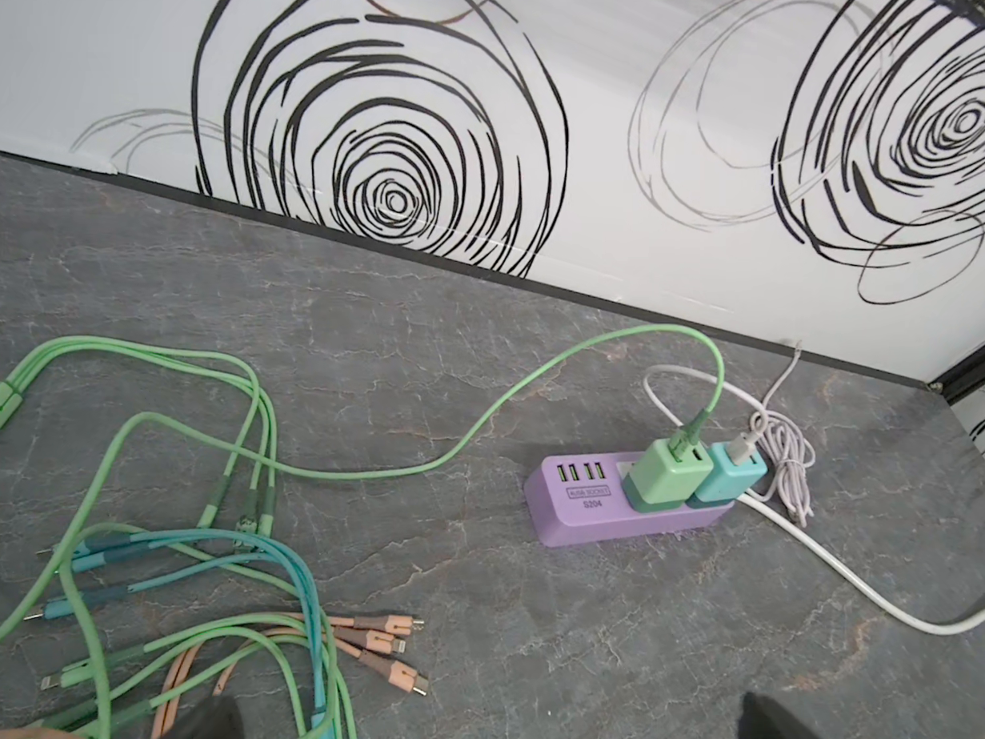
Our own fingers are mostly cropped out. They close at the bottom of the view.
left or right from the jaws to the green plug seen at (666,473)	right
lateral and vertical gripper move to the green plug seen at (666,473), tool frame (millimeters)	right: 114; down: 96
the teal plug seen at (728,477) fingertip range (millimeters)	308
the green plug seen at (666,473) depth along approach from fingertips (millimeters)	223
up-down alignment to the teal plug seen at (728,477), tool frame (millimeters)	down: 109
